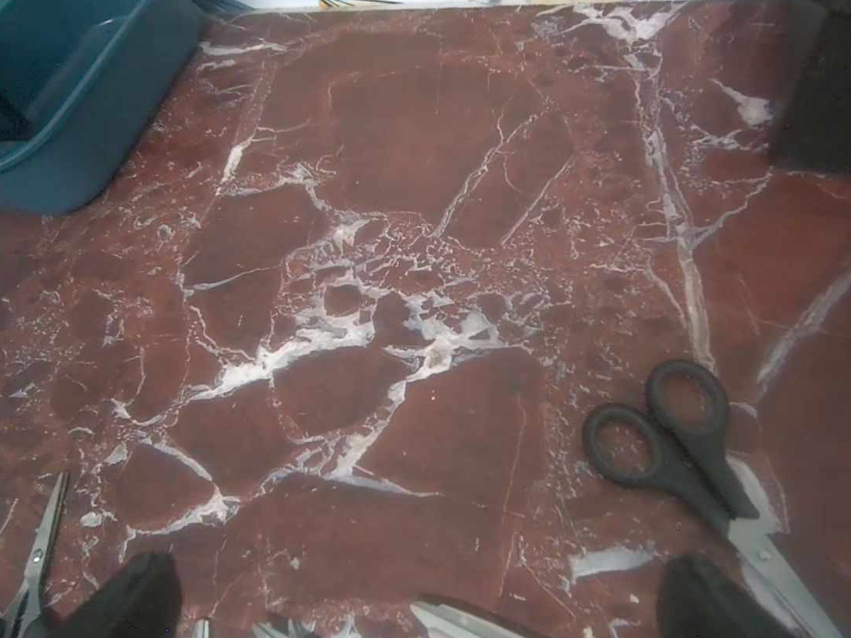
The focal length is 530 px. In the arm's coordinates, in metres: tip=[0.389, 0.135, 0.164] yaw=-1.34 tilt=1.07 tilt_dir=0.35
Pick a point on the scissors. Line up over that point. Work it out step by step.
Scissors: at (688, 469)
Where the gripper would land: (490, 623)
Offset right in the picture: about 0.087 m
Offset up in the picture: about 0.051 m
Picture right, in the arm's axes = (cos(yaw), sin(yaw)) = (cos(-1.34), sin(-1.34)) = (0.229, -0.973)
Picture up, in the arm's axes = (-sin(yaw), cos(yaw)) = (0.973, 0.229)
Move = offset right * picture right + offset up * picture up = 0.087 * (0.229, -0.973) + 0.051 * (0.973, 0.229) = (0.070, -0.073) m
New position = tip + move = (0.389, 0.135) + (0.070, -0.073) = (0.459, 0.062) m
Length of the move = sqrt(0.070^2 + (-0.073)^2) = 0.101 m
Lined up already (within 0.02 m)? 0.101 >= 0.02, so no
